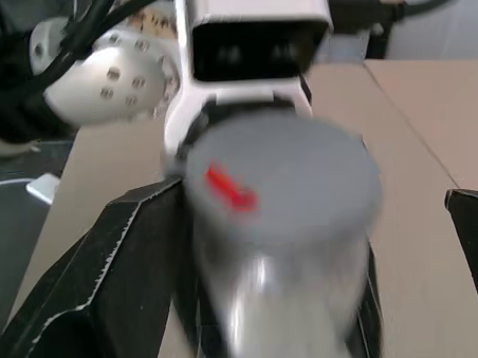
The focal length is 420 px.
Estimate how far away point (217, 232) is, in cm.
8.3
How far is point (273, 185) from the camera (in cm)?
9.0
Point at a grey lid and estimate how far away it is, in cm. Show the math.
Position in the image: (312, 173)
Edge pixels: (187, 193), (375, 165)
Size in pixels = sqrt((375 - 187)**2 + (193 - 165)**2) = 190 px
Real size ~ 4.3 cm
Distance from the camera = focal length * real size / size in pixels = 420 * 4.3 / 190 = 9.5 cm
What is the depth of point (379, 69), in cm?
67.4
